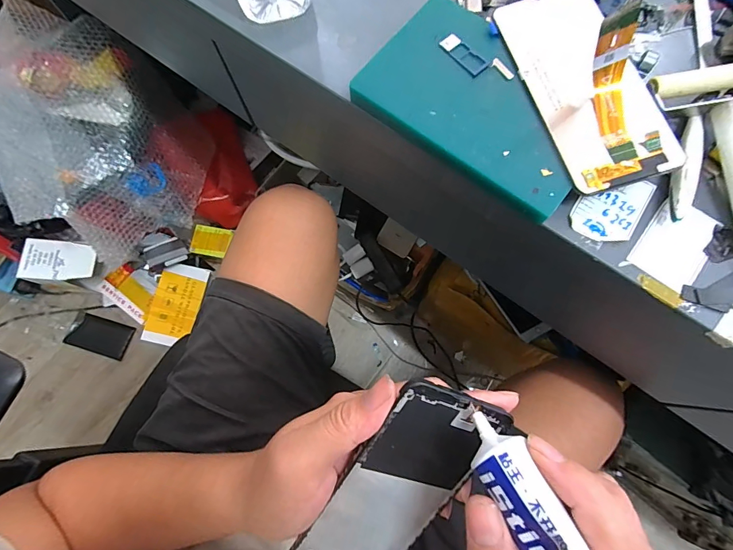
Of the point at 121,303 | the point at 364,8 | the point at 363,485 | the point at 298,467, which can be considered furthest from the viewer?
the point at 121,303

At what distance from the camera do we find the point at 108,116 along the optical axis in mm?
676

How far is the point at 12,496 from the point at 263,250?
29.3 centimetres

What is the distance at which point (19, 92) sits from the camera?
2.065 ft

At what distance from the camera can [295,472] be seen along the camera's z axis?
184 mm

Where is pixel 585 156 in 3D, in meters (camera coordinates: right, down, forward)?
(0.141, -0.076, 0.233)

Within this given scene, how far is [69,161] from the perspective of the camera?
0.655m

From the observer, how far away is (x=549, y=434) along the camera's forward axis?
39.8 cm

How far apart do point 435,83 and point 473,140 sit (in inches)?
1.99

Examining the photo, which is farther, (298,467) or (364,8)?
(364,8)

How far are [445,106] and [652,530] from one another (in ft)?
3.493

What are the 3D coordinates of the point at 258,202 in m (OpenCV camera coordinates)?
(-0.130, -0.086, 0.432)

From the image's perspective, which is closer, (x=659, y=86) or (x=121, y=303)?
(x=659, y=86)

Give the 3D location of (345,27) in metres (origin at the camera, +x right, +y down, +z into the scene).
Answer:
(-0.017, -0.200, 0.290)

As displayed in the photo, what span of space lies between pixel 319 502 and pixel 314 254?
0.892 feet

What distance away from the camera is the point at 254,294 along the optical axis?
1.297 ft

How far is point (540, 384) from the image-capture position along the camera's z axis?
0.439m

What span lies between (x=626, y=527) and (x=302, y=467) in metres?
0.140

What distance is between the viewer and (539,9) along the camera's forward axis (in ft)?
0.863

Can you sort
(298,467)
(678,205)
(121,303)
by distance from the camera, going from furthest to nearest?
(121,303)
(678,205)
(298,467)

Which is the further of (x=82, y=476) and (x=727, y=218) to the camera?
(x=82, y=476)

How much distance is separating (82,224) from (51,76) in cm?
26.1

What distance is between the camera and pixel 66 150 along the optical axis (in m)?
0.653
